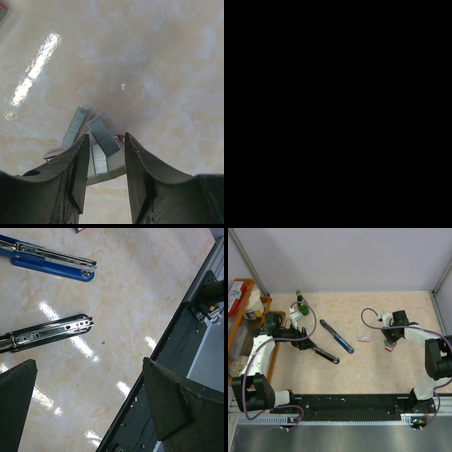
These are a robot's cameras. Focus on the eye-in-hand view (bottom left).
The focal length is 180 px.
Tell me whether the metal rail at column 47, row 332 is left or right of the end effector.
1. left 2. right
1
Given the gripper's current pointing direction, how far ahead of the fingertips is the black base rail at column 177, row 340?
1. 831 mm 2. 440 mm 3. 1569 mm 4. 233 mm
4
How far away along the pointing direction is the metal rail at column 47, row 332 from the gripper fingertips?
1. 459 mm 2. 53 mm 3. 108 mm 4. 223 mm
3
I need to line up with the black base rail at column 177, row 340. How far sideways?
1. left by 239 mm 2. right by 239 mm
2
